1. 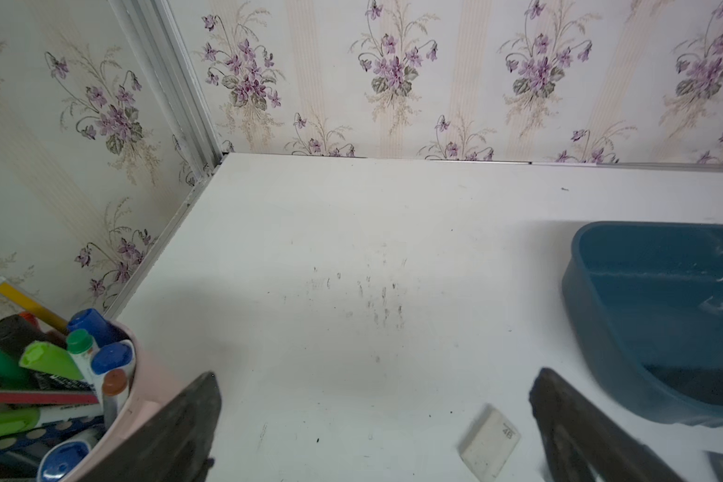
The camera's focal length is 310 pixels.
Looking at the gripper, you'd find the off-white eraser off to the right in this shot.
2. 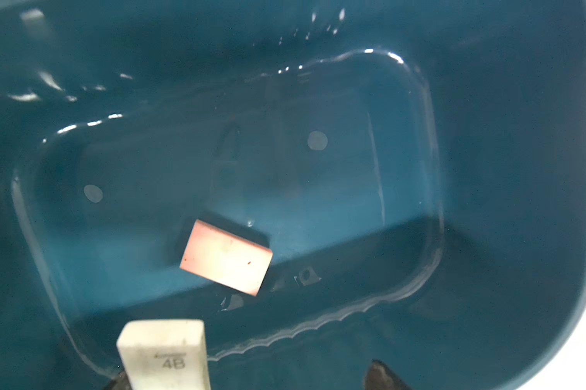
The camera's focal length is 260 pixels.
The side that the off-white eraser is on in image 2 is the left.
